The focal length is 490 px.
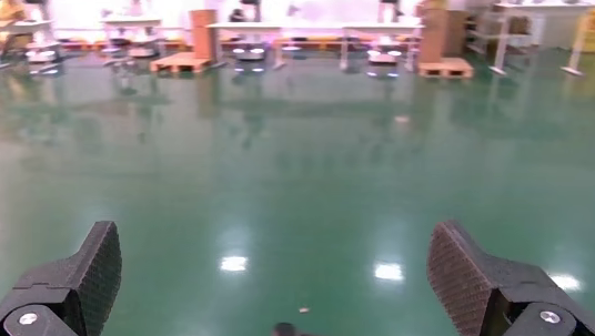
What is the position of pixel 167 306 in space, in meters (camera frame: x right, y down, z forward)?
(-0.549, 0.583, 1.948)

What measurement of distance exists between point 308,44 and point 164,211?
5501 millimetres

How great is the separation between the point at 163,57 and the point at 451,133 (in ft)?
15.150

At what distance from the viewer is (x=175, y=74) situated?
653.9 cm

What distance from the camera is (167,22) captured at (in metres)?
7.400

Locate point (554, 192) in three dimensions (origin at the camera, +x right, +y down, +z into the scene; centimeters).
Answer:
(164.2, 16.8, 331.9)

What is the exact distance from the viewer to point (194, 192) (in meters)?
3.042

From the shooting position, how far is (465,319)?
0.127 m

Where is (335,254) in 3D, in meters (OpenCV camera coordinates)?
(0.184, 0.436, 2.437)

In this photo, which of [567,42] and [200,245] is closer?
[200,245]

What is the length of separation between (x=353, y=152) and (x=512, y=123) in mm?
1827

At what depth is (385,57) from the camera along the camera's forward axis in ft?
23.590

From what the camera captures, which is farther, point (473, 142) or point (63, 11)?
point (63, 11)

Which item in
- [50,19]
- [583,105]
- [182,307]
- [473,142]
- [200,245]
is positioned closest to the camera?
[182,307]

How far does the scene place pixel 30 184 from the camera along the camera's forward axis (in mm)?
3035

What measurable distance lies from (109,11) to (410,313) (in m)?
6.968

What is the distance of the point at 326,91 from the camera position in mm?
5831

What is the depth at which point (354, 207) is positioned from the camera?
9.685 ft

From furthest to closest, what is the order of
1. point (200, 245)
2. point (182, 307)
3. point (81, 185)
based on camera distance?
point (81, 185) → point (200, 245) → point (182, 307)

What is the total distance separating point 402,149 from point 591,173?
129.7 cm

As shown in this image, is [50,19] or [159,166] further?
[50,19]

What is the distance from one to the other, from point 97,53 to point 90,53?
124 millimetres

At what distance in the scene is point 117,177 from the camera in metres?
3.213
